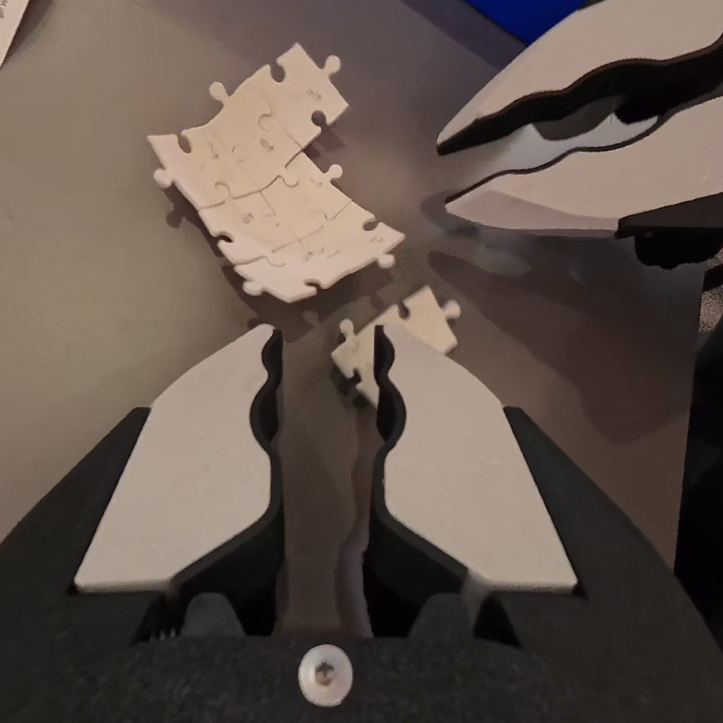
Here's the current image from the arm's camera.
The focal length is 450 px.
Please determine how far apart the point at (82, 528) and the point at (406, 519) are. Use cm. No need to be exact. I'd say 5 cm.
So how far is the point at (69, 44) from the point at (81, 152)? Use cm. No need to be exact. They're about 4 cm apart.
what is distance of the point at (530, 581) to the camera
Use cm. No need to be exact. About 6 cm from the camera.
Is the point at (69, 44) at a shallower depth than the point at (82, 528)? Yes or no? no
